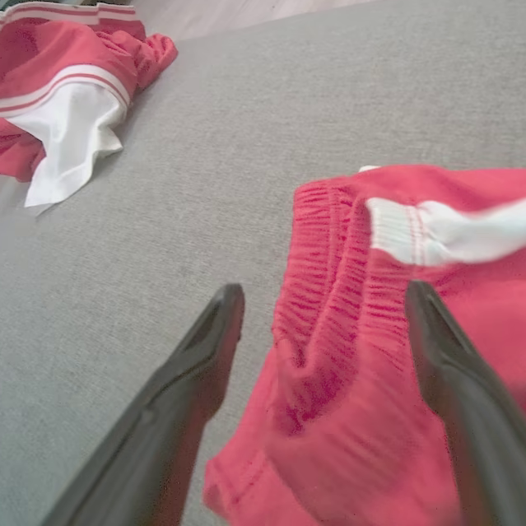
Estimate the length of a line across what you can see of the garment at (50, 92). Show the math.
Real span ≈ 18.6 cm
Edges: (3, 173), (104, 4)
Apparent span = √((104 − 3)² + (173 − 4)²) = 197 px
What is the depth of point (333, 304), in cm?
12.8
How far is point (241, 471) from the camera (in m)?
0.134
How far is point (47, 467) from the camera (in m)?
0.208
